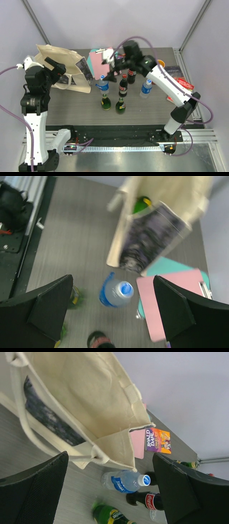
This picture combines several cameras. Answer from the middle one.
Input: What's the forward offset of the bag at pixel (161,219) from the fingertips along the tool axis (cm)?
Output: 16.9 centimetres.
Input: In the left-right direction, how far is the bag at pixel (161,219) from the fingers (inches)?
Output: Right 3.8 inches.
